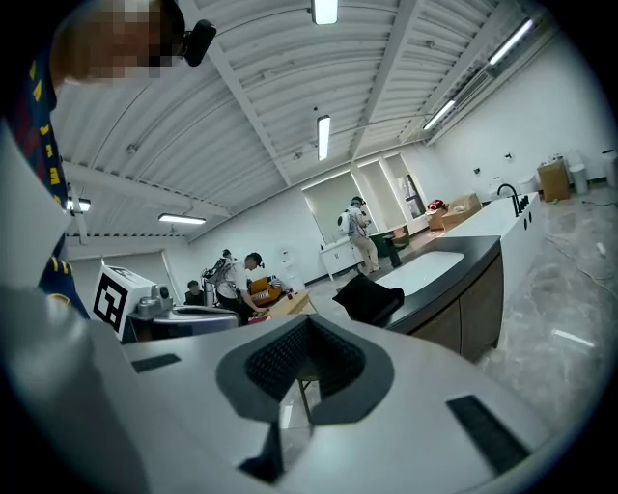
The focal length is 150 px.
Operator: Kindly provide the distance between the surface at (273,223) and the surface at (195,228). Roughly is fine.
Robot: 2.6 m
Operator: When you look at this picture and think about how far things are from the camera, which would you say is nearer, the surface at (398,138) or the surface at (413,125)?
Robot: the surface at (413,125)
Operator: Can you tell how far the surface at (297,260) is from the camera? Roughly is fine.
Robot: 4.0 m
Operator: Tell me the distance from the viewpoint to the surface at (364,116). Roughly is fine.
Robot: 2.2 m
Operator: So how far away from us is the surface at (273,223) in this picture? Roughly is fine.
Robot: 4.0 m
